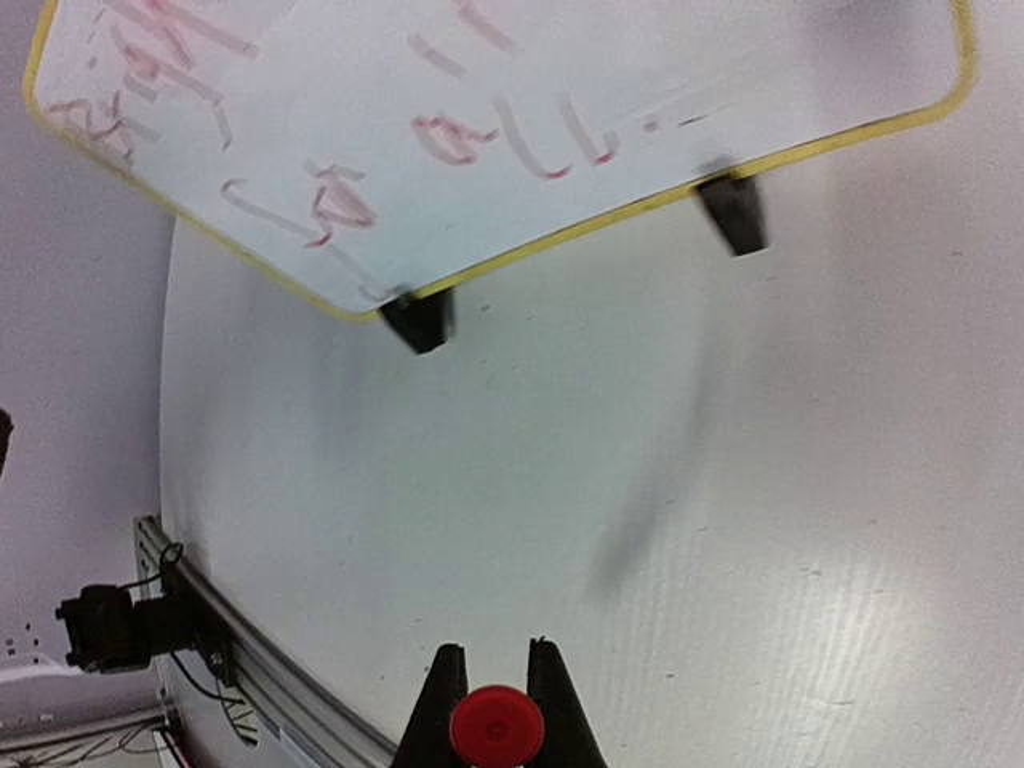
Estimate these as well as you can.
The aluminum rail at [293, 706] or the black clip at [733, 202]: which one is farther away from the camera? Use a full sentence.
Between the aluminum rail at [293, 706] and the black clip at [733, 202], the greater distance from the camera belongs to the aluminum rail.
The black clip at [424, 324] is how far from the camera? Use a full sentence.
The distance from the camera to the black clip at [424, 324] is 25.9 cm.
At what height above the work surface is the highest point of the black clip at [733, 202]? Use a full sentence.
The top of the black clip at [733, 202] is 2.9 cm above the work surface.
